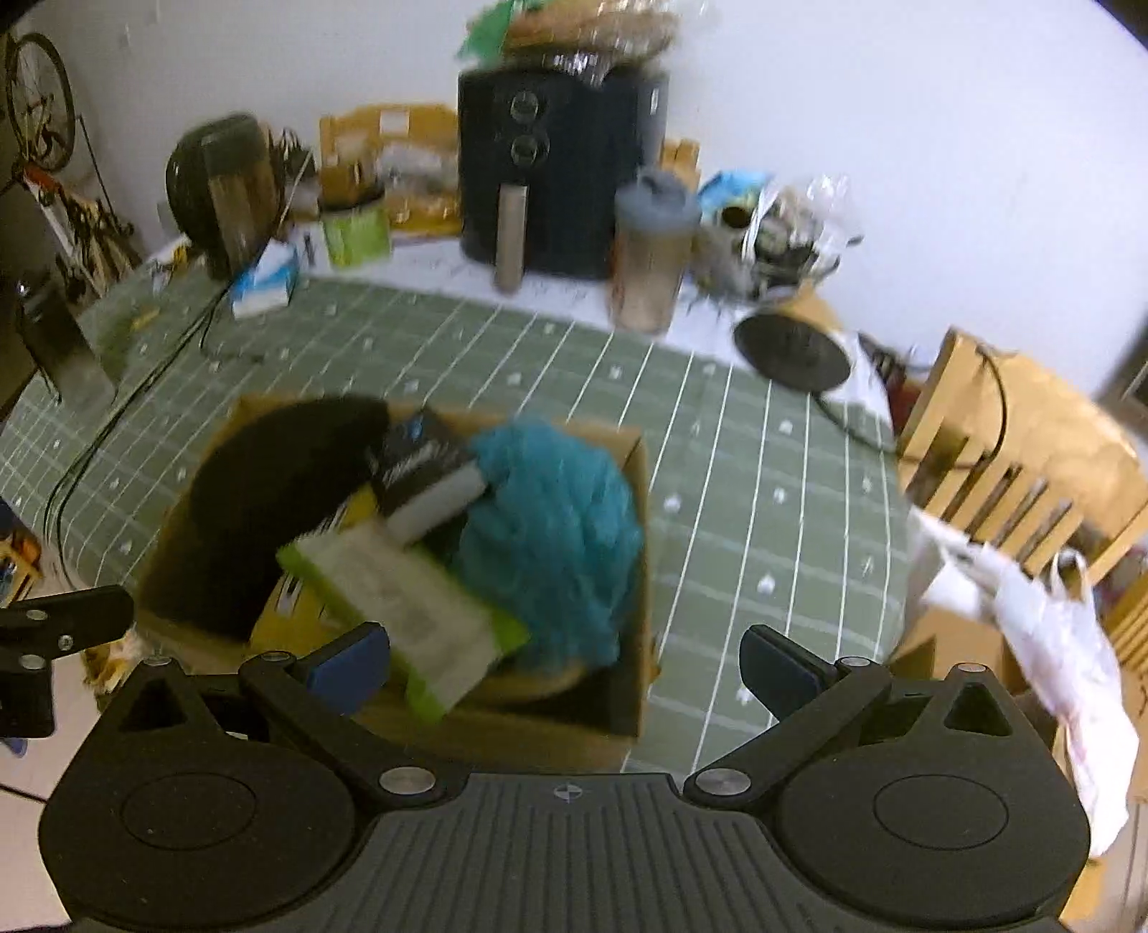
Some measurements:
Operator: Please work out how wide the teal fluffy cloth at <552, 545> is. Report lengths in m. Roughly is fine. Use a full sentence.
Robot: To grasp the teal fluffy cloth at <552, 545>, the gripper must open about 0.07 metres.
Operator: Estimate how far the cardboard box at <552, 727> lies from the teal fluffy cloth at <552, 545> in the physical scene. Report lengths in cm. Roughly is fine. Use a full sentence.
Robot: The cardboard box at <552, 727> lies at a distance from the teal fluffy cloth at <552, 545> of about 7 centimetres.
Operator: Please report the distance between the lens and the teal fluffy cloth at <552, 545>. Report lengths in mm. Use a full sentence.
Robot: From the viewpoint of this photo, the teal fluffy cloth at <552, 545> is 213 millimetres away.
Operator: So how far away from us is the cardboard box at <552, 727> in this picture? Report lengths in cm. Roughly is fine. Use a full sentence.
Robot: From the viewpoint of this photo, the cardboard box at <552, 727> is 19 centimetres away.
